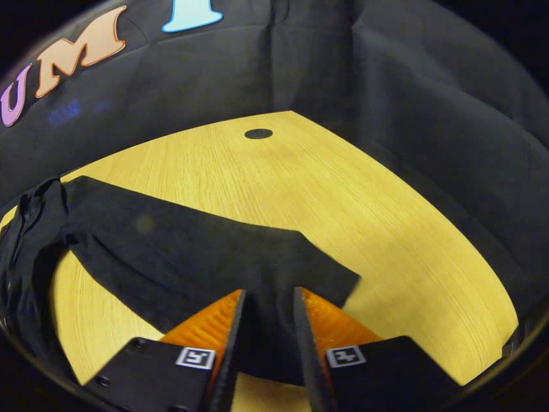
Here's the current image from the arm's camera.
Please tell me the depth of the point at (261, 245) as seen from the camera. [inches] 6.9in
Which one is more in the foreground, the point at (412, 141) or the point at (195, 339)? The point at (195, 339)
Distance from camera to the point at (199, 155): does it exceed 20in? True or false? False
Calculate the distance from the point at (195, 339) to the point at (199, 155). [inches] 12.6in
